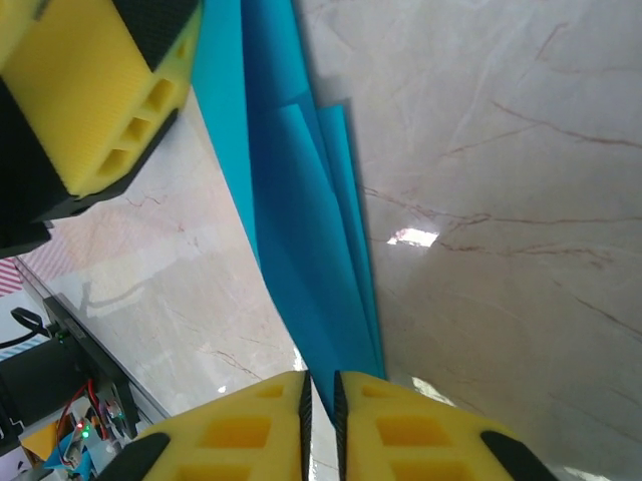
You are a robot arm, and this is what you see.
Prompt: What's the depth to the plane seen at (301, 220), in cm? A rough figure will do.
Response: 10 cm from the camera.

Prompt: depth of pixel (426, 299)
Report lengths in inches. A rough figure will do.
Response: Approximately 3 in.

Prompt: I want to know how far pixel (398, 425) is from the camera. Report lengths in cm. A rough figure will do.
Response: About 7 cm from the camera.

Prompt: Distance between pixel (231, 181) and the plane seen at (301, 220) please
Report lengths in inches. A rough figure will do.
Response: About 1 in.

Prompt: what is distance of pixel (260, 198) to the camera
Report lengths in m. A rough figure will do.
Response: The camera is 0.10 m from pixel (260, 198).

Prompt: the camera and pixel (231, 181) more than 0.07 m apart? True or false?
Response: true

